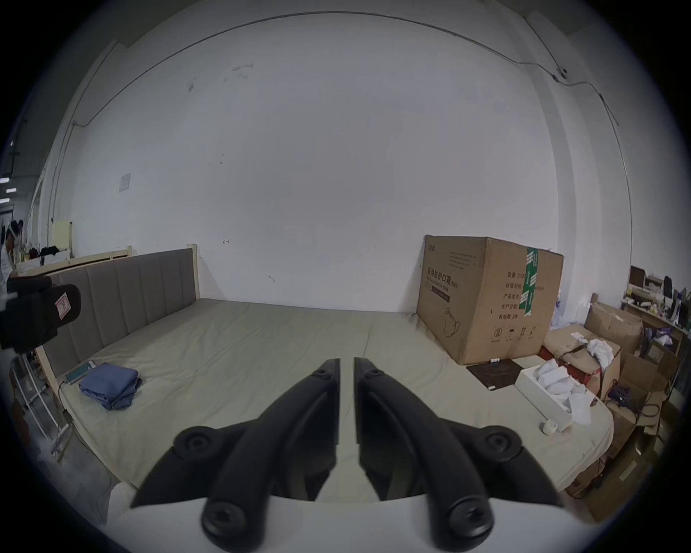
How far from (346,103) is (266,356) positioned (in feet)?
4.861

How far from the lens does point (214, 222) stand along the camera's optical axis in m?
1.153

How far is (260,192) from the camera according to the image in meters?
1.127

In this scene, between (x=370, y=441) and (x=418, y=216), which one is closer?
(x=370, y=441)

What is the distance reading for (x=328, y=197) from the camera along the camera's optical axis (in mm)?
1139

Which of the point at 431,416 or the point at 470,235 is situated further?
the point at 470,235

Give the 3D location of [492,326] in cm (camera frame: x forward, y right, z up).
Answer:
(63.8, 56.7, -19.0)

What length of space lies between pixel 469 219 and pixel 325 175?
95.3 cm

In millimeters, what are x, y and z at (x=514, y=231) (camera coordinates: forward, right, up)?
(1119, 1216, 327)

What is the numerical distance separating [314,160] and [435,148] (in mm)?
775

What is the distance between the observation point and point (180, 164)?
3.472 feet

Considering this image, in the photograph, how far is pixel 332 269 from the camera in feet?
3.993

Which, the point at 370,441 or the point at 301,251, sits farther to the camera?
the point at 301,251

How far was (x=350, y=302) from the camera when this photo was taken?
1253 mm

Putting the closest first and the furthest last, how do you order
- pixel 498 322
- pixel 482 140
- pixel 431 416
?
pixel 431 416
pixel 498 322
pixel 482 140

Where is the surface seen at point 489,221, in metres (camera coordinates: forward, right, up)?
(1.130, 0.975, 0.374)

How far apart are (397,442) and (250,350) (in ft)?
2.564

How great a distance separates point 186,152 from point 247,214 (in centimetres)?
80.7

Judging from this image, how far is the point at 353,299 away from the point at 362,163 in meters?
0.834

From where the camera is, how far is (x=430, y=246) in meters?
1.094

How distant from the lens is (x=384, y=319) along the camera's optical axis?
44.51 inches

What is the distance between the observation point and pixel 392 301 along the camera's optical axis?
1.256 meters

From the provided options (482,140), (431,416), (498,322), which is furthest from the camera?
(482,140)
